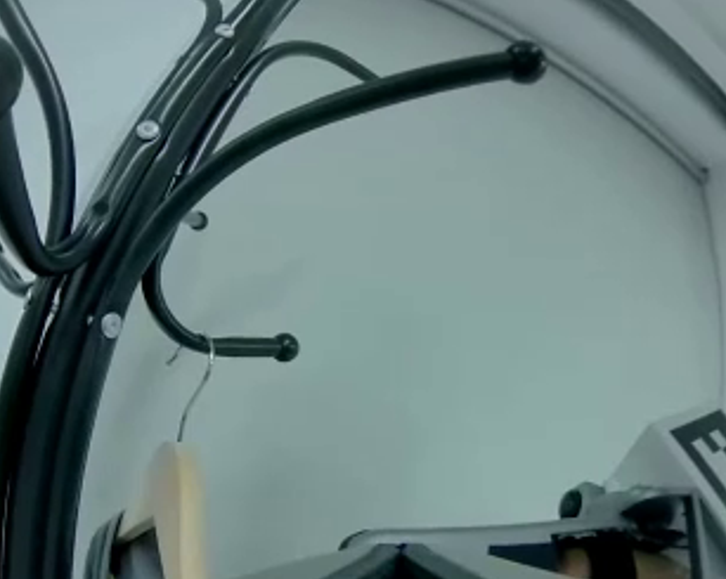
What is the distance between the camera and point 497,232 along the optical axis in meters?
0.713

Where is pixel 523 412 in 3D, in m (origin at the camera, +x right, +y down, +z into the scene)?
(0.300, 0.220, 0.592)

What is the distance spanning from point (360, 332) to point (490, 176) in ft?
1.519

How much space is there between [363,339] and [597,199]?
0.734 m

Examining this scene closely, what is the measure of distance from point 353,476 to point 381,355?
0.200 meters

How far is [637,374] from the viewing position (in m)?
0.690

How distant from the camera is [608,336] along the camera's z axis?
700mm

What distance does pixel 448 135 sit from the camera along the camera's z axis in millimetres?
773

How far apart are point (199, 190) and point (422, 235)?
532mm

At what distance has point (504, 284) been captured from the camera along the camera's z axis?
67.4 centimetres

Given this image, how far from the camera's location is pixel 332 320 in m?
0.578

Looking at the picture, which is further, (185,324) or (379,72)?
(379,72)

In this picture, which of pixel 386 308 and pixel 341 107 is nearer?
pixel 341 107

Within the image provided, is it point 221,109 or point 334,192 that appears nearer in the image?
point 221,109

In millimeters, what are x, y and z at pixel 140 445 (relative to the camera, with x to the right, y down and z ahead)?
(-335, 212, 452)

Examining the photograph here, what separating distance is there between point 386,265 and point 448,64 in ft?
1.549

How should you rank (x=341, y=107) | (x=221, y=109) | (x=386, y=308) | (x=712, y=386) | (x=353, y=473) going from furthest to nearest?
(x=712, y=386) → (x=386, y=308) → (x=353, y=473) → (x=221, y=109) → (x=341, y=107)

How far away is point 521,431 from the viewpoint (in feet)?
1.895

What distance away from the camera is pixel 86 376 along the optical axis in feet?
0.465

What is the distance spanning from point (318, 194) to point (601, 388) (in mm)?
699

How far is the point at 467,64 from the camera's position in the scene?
6.40 inches

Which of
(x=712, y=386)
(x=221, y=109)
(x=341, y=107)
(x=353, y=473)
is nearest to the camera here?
(x=341, y=107)

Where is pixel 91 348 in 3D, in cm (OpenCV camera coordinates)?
(-12.7, 2.1, 14.6)
